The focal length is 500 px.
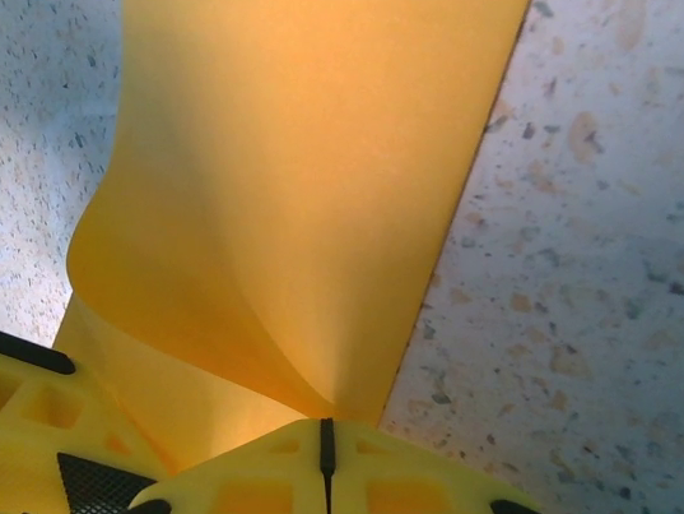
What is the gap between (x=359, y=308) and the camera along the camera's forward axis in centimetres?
8.9

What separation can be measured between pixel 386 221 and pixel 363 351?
25 millimetres

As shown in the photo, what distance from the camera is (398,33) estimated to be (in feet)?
0.236

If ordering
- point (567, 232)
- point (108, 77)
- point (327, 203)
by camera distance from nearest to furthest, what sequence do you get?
point (567, 232) → point (327, 203) → point (108, 77)

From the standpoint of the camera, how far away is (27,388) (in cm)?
9.9

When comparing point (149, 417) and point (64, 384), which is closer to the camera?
point (64, 384)

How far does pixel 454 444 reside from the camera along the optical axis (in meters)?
0.084

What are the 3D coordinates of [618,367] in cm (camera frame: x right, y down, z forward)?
(3.5, 1.4, 6.5)

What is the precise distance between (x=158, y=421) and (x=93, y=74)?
0.313 ft

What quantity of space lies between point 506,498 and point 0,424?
88mm

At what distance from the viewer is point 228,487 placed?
6.8 cm

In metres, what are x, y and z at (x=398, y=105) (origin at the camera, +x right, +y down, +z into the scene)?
(0.008, -0.023, 0.075)

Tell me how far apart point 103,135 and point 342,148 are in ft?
0.285

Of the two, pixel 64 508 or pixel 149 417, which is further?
pixel 149 417

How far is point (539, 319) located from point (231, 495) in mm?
50

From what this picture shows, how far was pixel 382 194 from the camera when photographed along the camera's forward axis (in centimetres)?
8.0

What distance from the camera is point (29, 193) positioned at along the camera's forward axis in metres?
0.185

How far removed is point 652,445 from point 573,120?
42 mm

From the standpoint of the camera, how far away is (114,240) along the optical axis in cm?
13.3

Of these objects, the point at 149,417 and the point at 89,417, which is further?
the point at 149,417

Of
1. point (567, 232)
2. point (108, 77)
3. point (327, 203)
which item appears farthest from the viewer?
point (108, 77)

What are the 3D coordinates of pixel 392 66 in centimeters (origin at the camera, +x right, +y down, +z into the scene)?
(0.7, -2.8, 7.4)

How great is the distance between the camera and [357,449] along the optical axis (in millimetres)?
78
